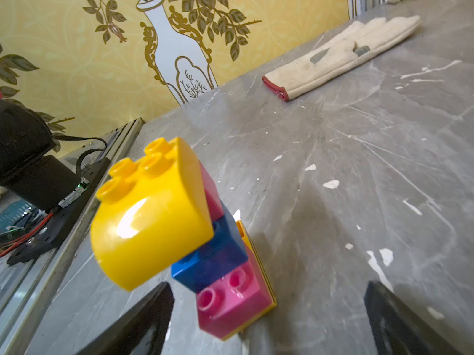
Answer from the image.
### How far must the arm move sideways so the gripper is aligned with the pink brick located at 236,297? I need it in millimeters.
Left 14 millimeters

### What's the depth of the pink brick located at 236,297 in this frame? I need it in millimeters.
Approx. 91 millimeters

